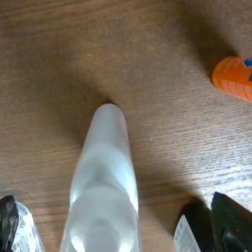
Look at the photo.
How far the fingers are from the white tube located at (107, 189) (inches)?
0.3 in in a straight line.
